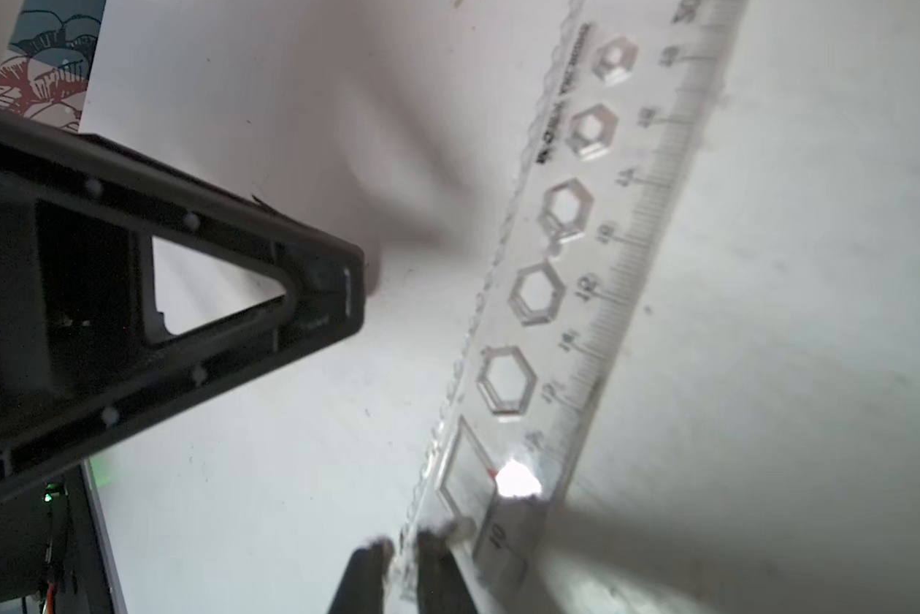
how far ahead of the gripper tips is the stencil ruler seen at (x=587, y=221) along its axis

~2.4 centimetres

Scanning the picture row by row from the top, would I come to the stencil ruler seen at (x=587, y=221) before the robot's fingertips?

yes

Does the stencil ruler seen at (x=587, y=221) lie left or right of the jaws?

right

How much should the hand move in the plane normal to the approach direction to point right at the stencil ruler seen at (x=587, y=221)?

3.5 centimetres right, 5.8 centimetres up

